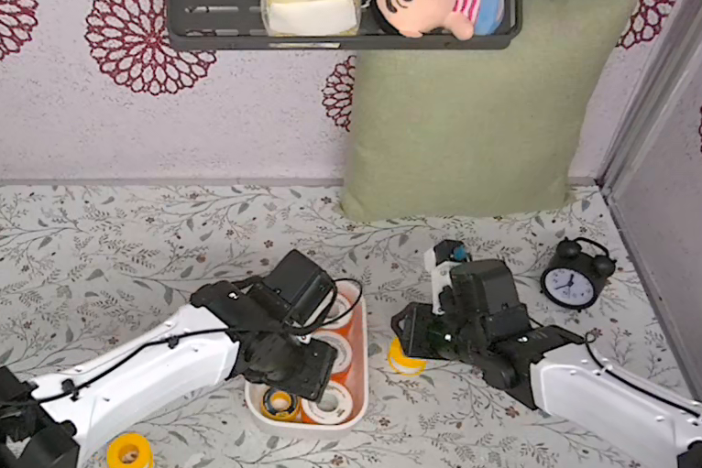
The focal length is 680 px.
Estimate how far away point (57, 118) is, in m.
1.175
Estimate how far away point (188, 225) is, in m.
1.181
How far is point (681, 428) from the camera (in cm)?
49.7
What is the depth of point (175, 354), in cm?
55.8
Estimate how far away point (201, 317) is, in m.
0.600
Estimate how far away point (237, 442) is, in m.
0.930
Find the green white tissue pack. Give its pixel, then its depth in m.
(302, 0), 0.918 m
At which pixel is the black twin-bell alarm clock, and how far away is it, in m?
(579, 267), 1.021 m
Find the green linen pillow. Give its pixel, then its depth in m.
(432, 131), 1.035 m
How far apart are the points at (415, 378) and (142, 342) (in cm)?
55.0
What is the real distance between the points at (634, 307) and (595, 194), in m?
0.247
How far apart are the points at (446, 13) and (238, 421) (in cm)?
61.4
